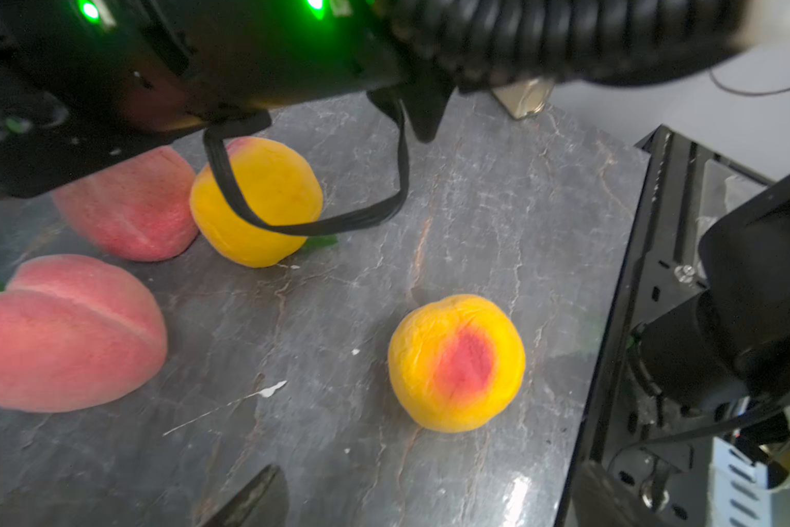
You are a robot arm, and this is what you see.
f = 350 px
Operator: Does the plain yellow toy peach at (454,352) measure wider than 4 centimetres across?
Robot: Yes
